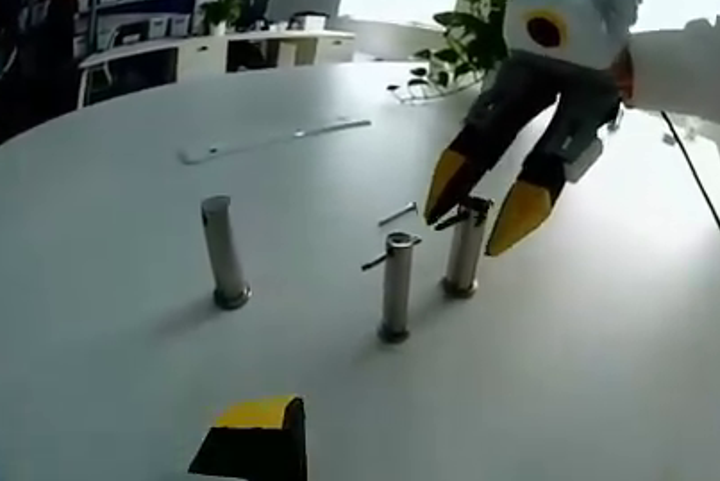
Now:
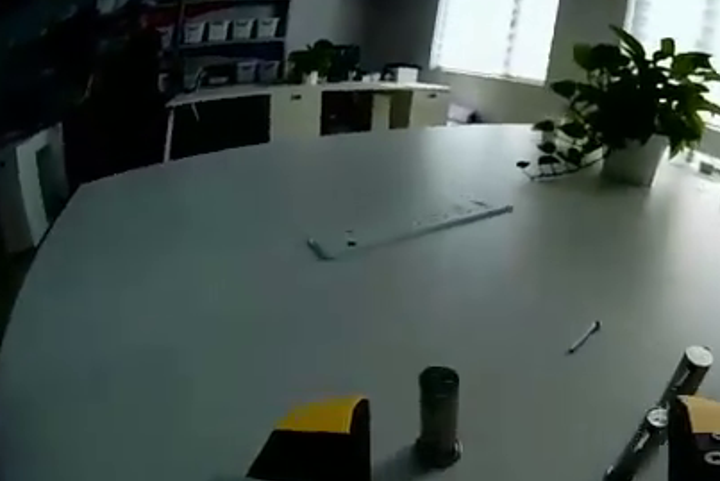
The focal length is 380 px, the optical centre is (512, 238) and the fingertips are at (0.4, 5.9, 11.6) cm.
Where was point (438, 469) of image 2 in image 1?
[229, 312]
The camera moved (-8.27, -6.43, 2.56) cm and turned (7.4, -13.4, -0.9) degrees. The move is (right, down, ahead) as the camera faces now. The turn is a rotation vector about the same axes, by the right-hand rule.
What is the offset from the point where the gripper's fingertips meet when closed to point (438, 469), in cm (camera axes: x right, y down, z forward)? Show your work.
Match in image 1: (229, 312)
Lens distortion: too large to triangulate
Depth by eye ≈ 18.1 cm
Right of the camera ≈ -4.1 cm
Down from the camera ≈ 12.9 cm
From the fingertips = (right, down, depth) - fingertips = (-4.1, 12.9, 18.1) - (0.4, 5.9, 11.6) = (-4.5, 7.0, 6.5) cm
Would the fingertips close on that exact spot? no
